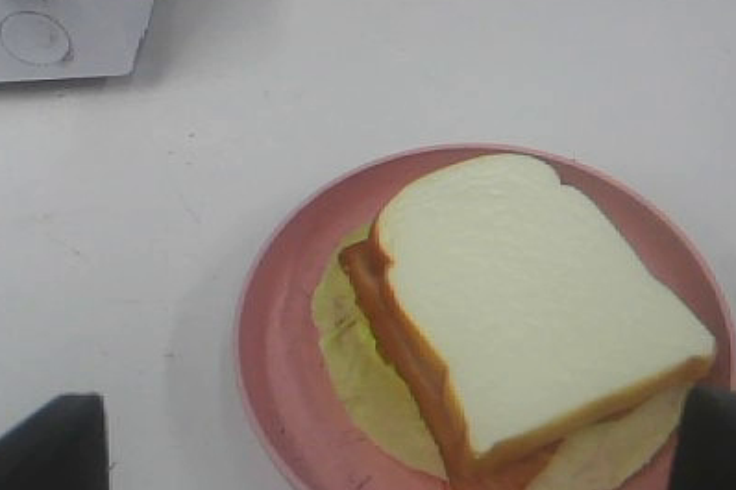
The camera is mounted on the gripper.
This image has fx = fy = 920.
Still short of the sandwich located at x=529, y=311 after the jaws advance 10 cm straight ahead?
Yes
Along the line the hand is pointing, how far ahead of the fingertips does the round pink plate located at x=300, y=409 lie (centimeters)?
Approximately 23.7 cm.
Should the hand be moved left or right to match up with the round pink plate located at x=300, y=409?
Should be left.
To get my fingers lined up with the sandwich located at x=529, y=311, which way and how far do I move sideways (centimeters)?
Looks like 6.1 cm to the right.
